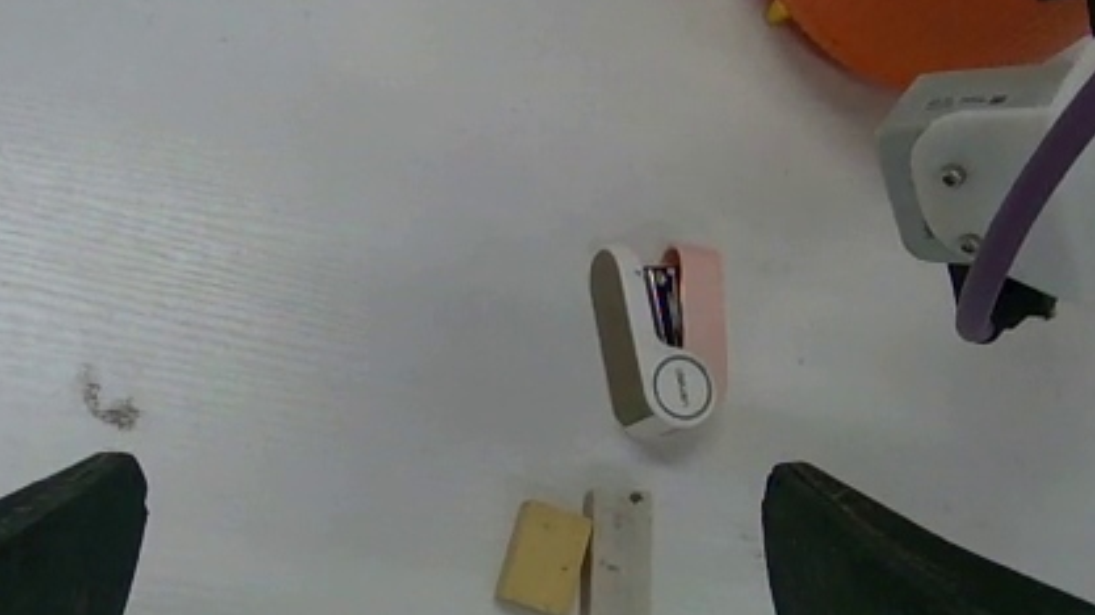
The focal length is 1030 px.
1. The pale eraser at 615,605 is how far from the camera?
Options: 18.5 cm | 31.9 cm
31.9 cm
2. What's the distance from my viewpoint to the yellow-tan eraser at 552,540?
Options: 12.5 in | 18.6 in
12.5 in
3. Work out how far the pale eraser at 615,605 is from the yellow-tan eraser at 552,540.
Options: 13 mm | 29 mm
29 mm
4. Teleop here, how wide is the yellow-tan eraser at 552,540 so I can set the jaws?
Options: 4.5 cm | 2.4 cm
2.4 cm
